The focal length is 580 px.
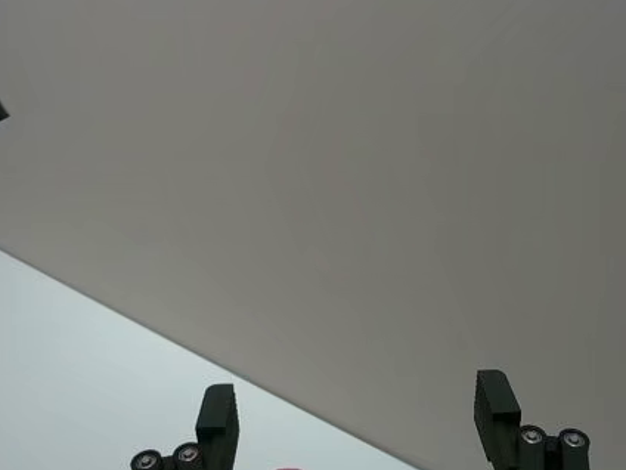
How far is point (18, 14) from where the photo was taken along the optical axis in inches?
21.58

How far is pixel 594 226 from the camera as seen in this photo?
28.9 centimetres

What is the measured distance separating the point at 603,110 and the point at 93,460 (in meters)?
0.41

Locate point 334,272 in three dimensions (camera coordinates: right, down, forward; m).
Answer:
(0.016, 0.027, 0.412)

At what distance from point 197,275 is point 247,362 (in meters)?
0.09

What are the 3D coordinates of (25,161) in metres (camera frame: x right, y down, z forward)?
(-0.307, -0.078, 0.634)

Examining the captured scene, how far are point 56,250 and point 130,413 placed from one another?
258 mm

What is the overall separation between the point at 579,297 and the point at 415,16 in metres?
0.18

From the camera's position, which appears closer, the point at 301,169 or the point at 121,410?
the point at 301,169

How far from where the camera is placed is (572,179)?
0.945 ft

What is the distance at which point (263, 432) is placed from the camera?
18.04 inches

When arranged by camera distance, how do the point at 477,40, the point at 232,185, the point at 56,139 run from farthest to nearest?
the point at 56,139 → the point at 232,185 → the point at 477,40

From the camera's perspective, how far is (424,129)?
330 millimetres

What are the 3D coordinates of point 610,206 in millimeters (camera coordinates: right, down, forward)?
(148, -14, 281)

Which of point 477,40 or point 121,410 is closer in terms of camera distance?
point 477,40

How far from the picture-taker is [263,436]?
0.45 metres

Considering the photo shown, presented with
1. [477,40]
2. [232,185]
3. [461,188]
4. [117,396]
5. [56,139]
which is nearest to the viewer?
[477,40]

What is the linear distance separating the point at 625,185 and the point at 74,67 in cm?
45.4

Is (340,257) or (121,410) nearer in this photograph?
(340,257)

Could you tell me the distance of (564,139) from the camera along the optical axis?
0.933 feet

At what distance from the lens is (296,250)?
16.81 inches

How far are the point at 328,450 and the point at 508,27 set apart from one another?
320 mm

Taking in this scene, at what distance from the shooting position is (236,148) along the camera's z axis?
16.85 inches
